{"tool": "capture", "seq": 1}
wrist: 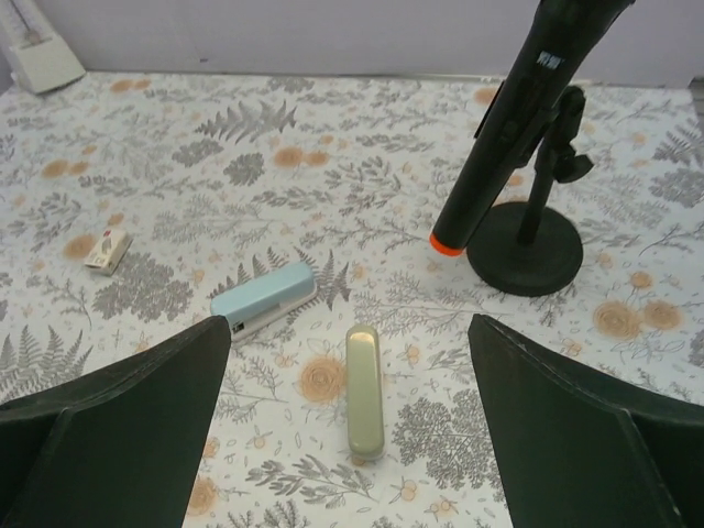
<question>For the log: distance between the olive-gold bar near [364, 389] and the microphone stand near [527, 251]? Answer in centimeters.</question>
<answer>21.8</answer>
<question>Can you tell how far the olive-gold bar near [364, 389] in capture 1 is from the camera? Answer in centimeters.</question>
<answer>35.1</answer>
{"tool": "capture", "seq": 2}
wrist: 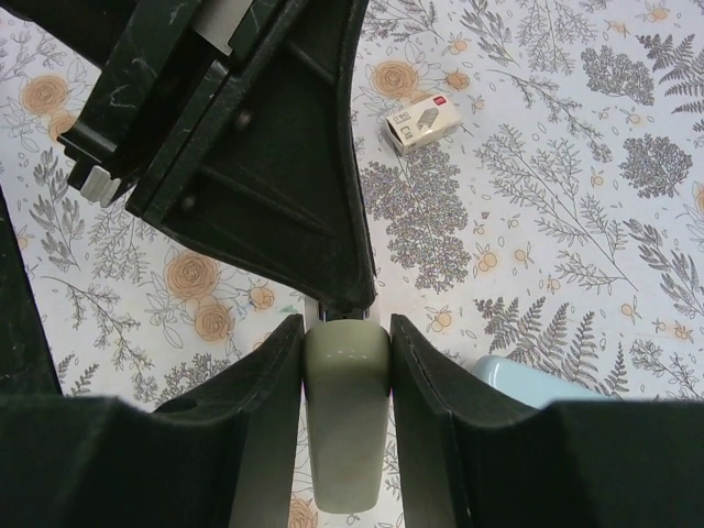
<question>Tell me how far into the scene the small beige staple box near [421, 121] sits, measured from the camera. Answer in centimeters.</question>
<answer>34.4</answer>
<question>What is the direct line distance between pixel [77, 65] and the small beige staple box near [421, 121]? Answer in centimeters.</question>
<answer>30.7</answer>
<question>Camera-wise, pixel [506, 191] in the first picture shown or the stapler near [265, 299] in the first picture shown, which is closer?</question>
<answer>stapler near [265, 299] in the first picture shown</answer>
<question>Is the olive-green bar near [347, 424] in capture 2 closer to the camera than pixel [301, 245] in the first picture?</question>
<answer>Yes.</answer>
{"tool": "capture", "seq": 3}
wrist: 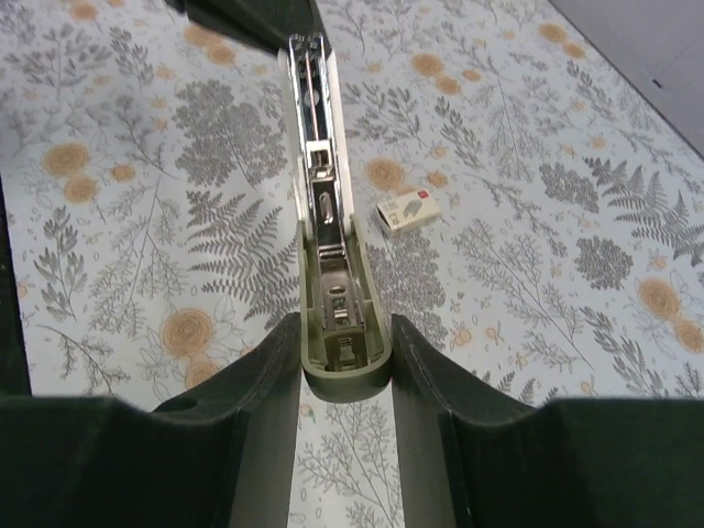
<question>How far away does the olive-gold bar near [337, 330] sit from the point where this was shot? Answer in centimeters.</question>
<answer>14.1</answer>
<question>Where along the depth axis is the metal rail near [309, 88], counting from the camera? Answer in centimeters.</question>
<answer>19.7</answer>
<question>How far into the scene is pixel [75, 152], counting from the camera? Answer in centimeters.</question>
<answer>40.8</answer>
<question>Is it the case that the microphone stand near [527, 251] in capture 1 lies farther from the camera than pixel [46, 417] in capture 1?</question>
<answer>Yes.</answer>
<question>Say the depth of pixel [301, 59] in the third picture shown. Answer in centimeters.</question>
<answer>20.4</answer>
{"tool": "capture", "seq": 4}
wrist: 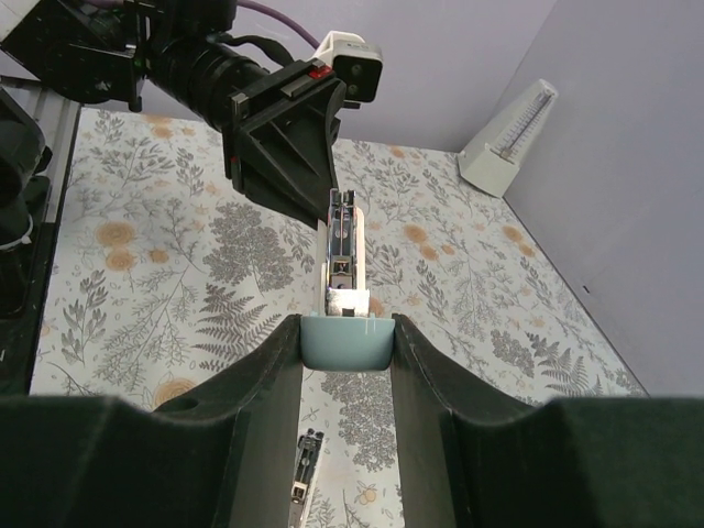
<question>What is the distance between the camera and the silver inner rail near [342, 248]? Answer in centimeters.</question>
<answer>16.1</answer>
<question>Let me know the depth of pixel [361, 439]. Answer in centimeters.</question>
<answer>41.5</answer>
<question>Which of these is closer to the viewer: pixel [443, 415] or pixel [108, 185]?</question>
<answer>pixel [443, 415]</answer>
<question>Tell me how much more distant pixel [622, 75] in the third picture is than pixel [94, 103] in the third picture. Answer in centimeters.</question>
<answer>11.9</answer>
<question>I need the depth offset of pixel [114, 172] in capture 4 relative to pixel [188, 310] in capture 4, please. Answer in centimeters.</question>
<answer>10.1</answer>
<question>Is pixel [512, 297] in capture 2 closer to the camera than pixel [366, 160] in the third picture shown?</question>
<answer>Yes.</answer>
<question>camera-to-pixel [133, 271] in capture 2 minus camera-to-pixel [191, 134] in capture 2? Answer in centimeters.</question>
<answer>21.9</answer>
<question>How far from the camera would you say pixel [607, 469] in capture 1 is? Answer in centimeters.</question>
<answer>6.9</answer>
